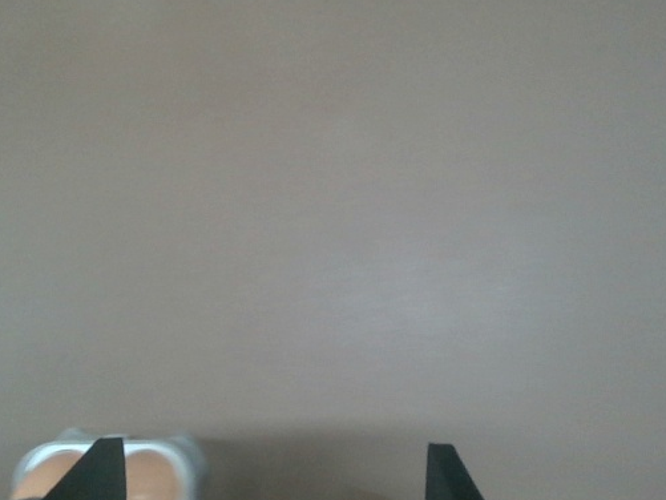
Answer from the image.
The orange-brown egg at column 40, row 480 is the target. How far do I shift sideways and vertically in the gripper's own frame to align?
The gripper should go 13.7 centimeters left and 6.9 centimeters down.
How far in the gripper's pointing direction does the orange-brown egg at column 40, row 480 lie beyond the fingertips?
About 10.7 centimeters, forward only.
